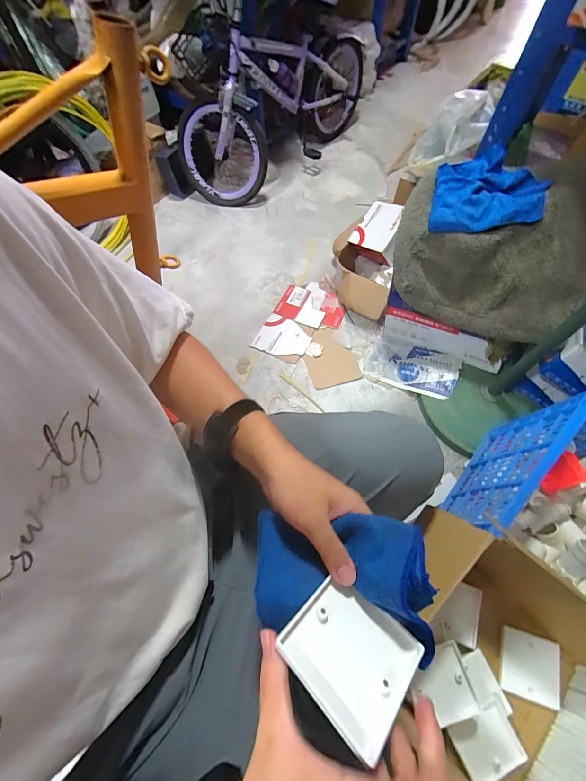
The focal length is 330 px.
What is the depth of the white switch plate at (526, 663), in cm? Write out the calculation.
Edges: (504, 626), (559, 710)
True size ≈ 15.6 cm
Size in pixels = √((559 - 504)² + (710 - 626)²) = 100 px
Distance from the camera = focal length · true size / size in pixels = 330 · 15.6 / 100 = 51.5 cm
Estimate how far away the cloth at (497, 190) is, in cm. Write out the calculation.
Edges: (431, 203), (551, 182)
True size ≈ 34.4 cm
Size in pixels = √((551 - 431)² + (203 - 182)²) = 122 px
Distance from the camera = focal length · true size / size in pixels = 330 · 34.4 / 122 = 93.0 cm
